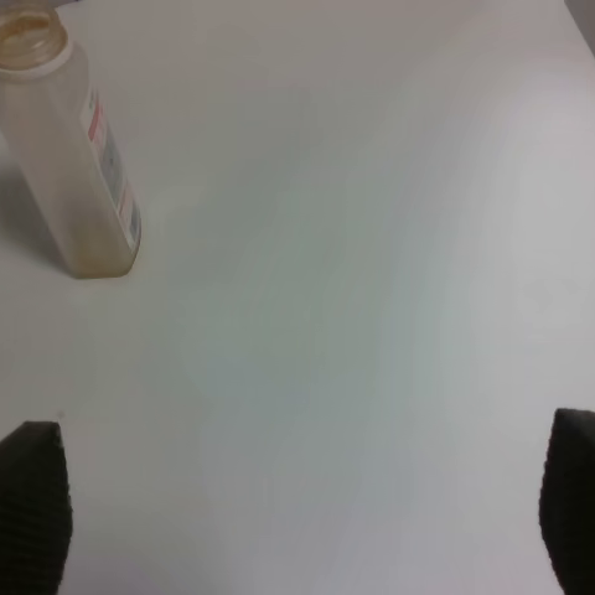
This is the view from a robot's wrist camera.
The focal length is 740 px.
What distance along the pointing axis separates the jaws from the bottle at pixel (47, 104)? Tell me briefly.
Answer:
Approximately 0.230 m.
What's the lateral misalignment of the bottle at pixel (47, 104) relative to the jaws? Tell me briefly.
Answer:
0.104 m to the left, more or less.
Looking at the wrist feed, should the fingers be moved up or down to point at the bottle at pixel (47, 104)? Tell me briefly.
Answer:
Go up.
